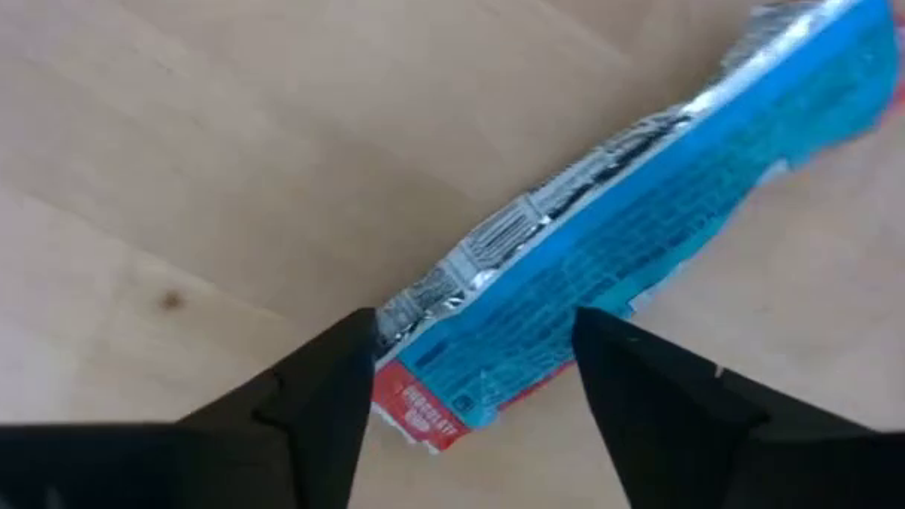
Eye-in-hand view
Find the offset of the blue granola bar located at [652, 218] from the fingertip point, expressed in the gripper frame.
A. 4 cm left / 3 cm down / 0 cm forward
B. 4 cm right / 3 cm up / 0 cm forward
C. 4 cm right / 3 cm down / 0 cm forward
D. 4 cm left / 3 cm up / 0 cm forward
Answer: B. 4 cm right / 3 cm up / 0 cm forward
